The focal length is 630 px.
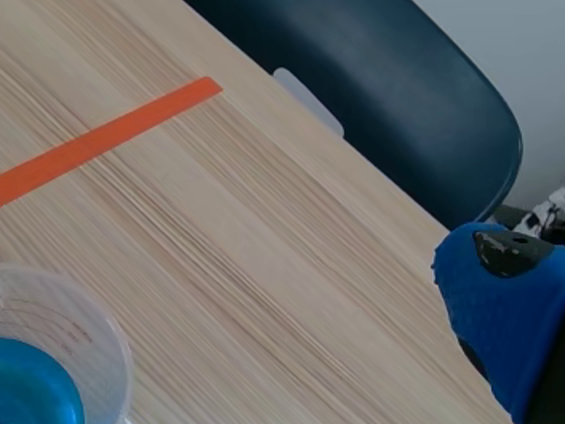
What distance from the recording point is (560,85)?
1.54 metres

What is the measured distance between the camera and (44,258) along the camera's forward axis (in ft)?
1.17

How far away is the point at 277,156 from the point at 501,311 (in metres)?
0.42

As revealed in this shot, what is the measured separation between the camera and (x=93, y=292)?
0.36 metres

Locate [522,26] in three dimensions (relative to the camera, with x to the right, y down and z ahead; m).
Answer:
(0.524, -0.406, 1.407)

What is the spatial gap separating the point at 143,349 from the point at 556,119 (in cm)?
152.0

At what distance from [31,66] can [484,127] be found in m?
0.40

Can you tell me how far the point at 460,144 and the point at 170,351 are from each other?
368 millimetres

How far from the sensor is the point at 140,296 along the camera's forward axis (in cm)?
37.3

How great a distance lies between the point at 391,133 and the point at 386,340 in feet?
0.83

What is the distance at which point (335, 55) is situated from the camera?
25.57 inches

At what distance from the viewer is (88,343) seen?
0.27m

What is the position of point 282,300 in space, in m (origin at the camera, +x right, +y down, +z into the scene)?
(0.000, 0.060, 0.424)

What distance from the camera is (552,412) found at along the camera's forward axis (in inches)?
3.64

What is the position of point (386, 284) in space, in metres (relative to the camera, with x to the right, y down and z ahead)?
(0.078, 0.055, 0.481)

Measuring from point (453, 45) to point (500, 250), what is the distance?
571mm

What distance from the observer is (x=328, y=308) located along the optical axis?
439 mm

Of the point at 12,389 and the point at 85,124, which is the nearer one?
the point at 12,389

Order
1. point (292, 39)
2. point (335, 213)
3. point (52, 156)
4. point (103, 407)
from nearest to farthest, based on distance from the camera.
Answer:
point (103, 407), point (52, 156), point (335, 213), point (292, 39)

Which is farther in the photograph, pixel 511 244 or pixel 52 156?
pixel 52 156

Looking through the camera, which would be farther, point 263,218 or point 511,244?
point 263,218

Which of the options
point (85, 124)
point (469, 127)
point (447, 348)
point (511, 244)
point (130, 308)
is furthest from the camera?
point (469, 127)

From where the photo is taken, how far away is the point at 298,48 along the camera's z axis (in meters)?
0.66
